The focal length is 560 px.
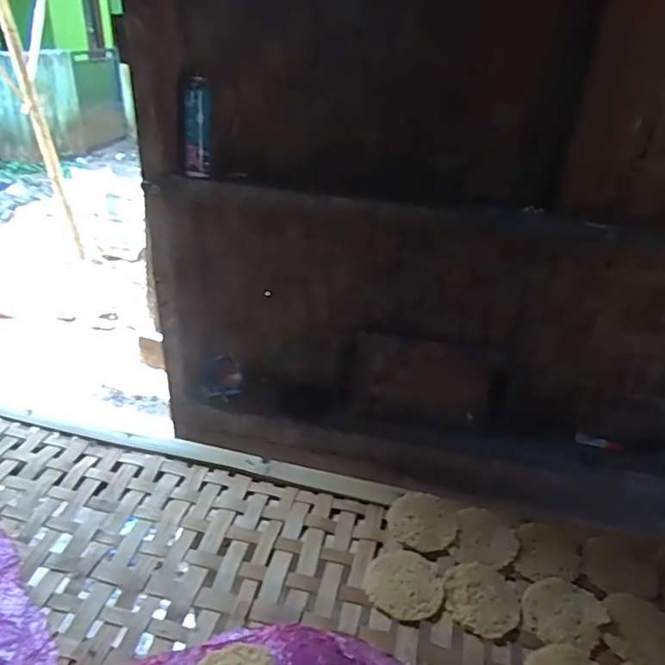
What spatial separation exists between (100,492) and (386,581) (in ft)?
1.177

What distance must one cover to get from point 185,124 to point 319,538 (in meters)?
0.594

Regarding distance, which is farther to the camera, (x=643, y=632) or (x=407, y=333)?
(x=407, y=333)

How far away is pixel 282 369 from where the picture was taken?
41.01 inches

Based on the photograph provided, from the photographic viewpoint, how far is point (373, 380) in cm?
97.7

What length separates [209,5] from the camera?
0.767 m

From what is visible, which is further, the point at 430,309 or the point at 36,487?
the point at 430,309

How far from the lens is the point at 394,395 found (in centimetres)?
97.1

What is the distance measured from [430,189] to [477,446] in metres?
0.448

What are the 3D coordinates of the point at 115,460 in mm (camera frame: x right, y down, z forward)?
(-282, 166, 727)

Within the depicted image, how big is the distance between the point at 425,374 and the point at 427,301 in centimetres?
12.9

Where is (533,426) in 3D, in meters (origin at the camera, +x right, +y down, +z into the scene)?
(0.346, 0.162, 0.961)

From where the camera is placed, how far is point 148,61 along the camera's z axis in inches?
30.01

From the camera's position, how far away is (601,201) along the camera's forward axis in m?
0.756

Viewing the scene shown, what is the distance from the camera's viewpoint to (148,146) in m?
0.815

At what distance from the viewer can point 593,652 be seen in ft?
1.742

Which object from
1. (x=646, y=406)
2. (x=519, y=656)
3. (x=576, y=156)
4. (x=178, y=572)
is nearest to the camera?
(x=519, y=656)

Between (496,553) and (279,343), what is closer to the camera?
(496,553)

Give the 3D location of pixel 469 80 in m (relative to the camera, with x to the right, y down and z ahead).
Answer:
(0.186, -0.344, 0.764)

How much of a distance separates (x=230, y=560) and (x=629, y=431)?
693 mm

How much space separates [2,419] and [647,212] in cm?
95.8

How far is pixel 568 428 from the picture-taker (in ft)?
3.129

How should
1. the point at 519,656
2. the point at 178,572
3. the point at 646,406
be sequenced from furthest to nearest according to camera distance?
1. the point at 646,406
2. the point at 178,572
3. the point at 519,656
